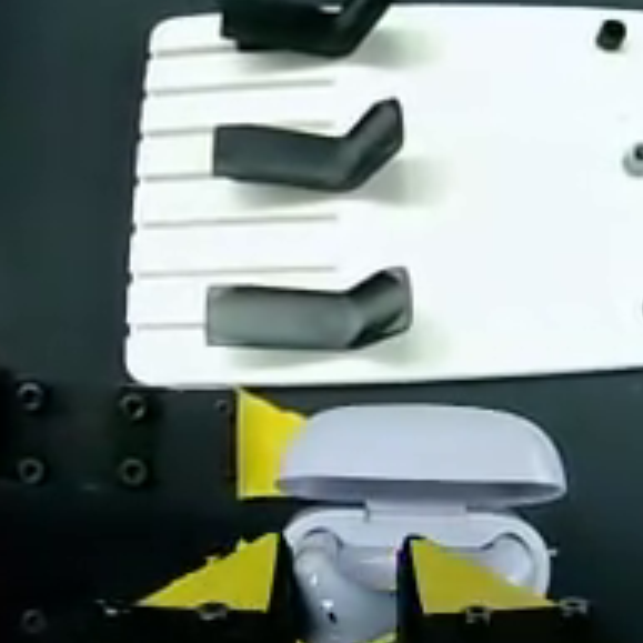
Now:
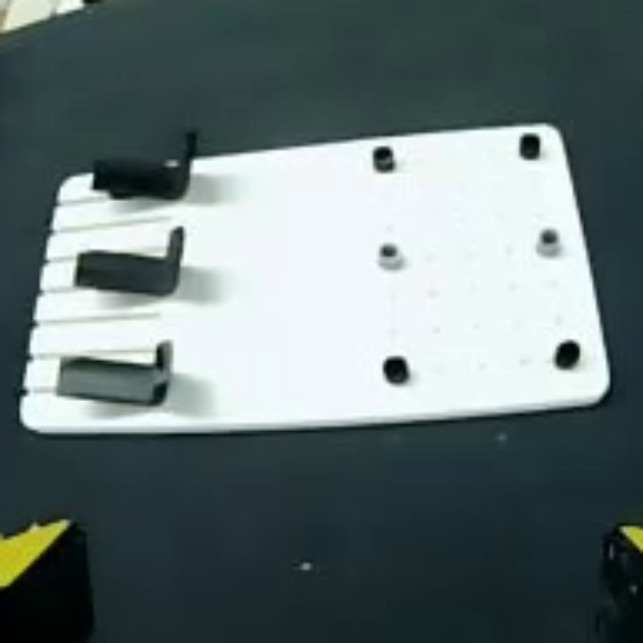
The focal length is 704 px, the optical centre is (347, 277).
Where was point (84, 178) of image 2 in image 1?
[197, 21]
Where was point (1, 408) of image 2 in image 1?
[89, 352]
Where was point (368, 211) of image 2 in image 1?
[600, 99]
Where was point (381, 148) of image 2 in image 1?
[607, 20]
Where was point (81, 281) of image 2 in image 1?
[217, 167]
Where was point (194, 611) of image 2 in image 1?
hidden
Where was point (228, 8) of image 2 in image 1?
out of view
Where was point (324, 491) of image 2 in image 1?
[577, 458]
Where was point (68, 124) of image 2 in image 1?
out of view
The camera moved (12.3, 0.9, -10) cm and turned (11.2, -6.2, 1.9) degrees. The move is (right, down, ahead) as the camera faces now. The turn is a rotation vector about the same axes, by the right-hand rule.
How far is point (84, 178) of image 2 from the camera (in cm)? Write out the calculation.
Match in image 1: (197, 21)
Lens distortion: too large to triangulate
Depth ≈ 41.0 cm
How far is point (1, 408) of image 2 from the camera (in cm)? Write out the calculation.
Match in image 1: (89, 352)
Lens distortion: too large to triangulate
Depth ≈ 35.7 cm
